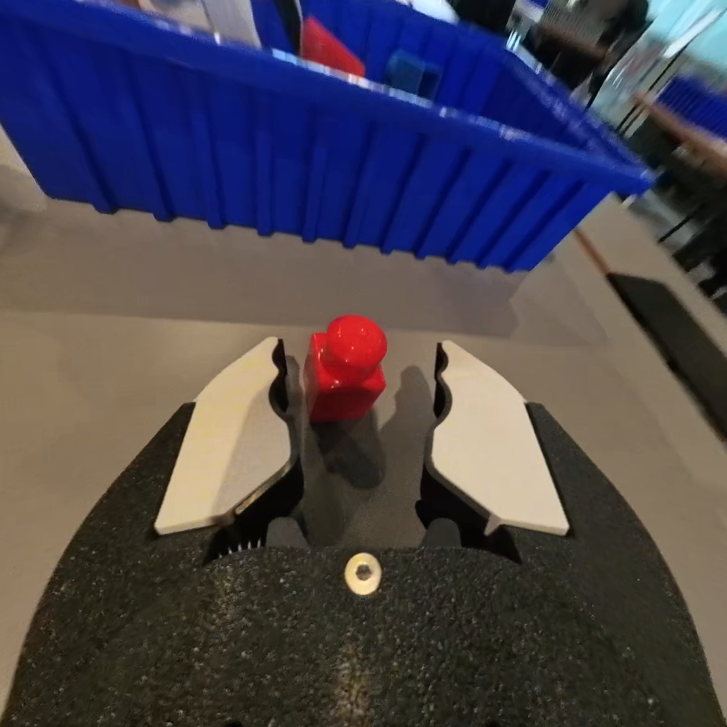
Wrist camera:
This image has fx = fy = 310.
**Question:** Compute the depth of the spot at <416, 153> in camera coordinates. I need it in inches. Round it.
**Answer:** 7 inches.

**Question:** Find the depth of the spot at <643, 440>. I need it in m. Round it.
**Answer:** 0.22 metres.

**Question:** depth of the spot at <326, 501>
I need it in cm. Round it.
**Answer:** 14 centimetres.

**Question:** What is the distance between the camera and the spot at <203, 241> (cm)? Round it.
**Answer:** 20 centimetres.

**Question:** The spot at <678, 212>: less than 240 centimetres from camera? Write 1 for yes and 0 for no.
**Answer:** 0

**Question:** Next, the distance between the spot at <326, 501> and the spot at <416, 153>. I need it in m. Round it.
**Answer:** 0.20 metres.

